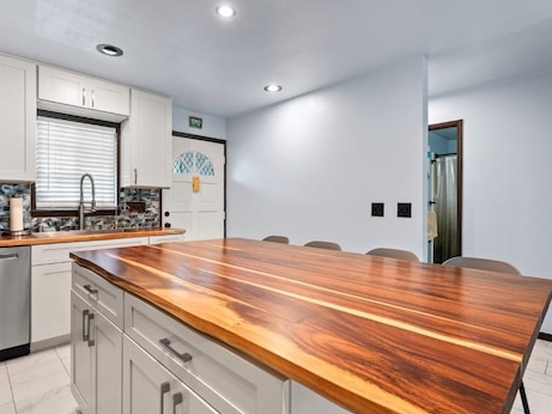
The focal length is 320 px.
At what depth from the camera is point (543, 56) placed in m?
2.75

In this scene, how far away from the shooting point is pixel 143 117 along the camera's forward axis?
346 cm

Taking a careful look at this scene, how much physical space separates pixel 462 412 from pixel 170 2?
92.9 inches

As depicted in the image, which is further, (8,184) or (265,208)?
(265,208)

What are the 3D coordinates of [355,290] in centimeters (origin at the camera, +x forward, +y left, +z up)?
(109, -26, -28)

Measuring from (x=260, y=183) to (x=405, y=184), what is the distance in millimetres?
1907

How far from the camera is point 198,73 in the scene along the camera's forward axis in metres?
3.07

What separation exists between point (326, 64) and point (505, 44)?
54.7 inches

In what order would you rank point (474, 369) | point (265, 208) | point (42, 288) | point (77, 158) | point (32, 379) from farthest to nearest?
point (265, 208)
point (77, 158)
point (42, 288)
point (32, 379)
point (474, 369)

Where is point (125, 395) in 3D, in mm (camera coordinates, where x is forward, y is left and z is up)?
(1223, 570, -712)

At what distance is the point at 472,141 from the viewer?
3.47m

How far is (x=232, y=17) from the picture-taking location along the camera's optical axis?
2.15 m

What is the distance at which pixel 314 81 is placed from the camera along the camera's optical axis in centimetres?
330

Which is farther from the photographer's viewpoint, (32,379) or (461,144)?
(461,144)

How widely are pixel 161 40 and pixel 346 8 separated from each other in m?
1.38

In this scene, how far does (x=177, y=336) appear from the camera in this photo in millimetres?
918

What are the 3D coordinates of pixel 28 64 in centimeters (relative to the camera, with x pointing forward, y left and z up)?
(271, 210, 122)

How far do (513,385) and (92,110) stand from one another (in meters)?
3.60

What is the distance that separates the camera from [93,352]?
152cm

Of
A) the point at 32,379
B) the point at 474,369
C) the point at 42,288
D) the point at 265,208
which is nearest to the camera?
the point at 474,369

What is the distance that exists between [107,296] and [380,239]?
7.84ft

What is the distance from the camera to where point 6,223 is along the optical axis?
2.84 meters

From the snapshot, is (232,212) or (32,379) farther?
(232,212)
